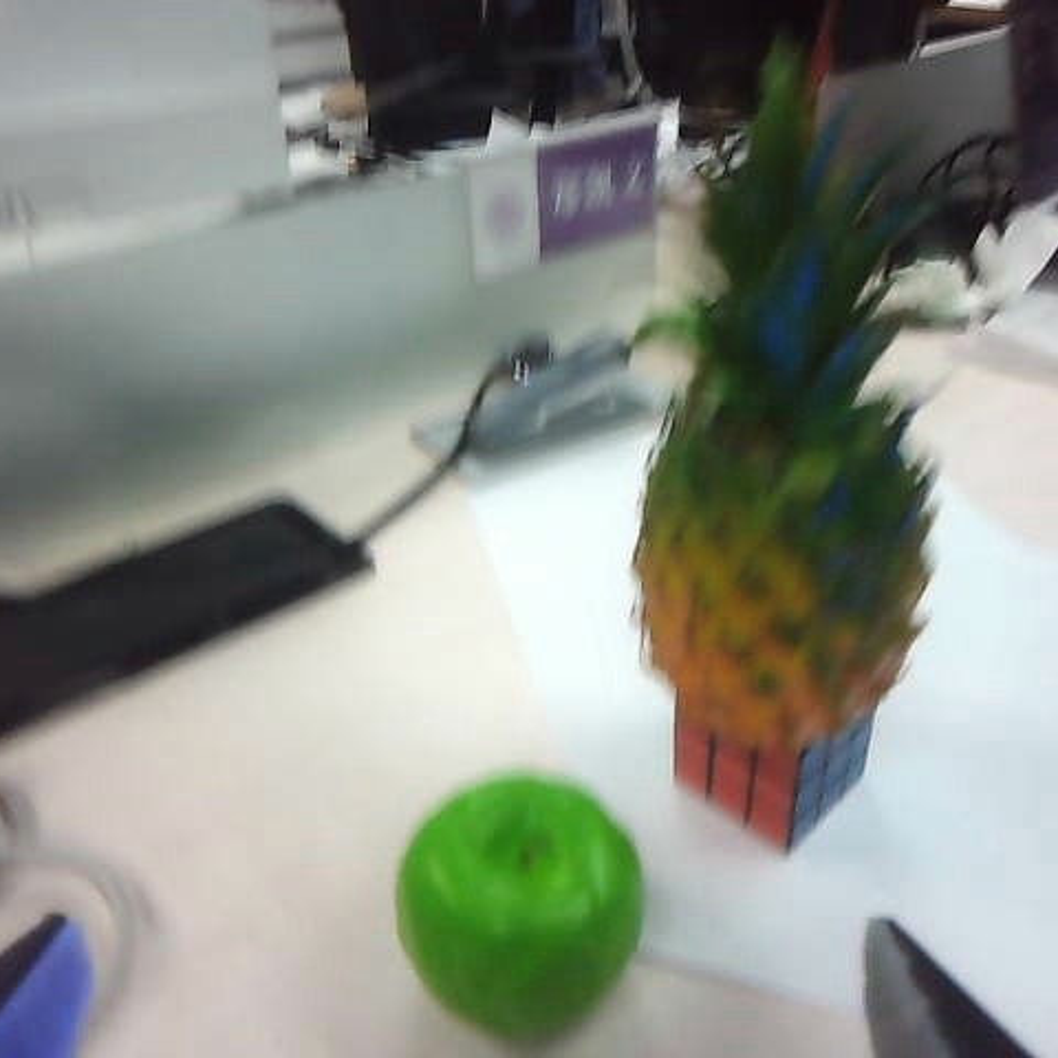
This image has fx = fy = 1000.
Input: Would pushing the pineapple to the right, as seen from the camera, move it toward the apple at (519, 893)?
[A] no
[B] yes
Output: [A]
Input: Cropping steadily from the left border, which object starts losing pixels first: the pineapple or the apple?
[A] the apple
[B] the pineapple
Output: [A]
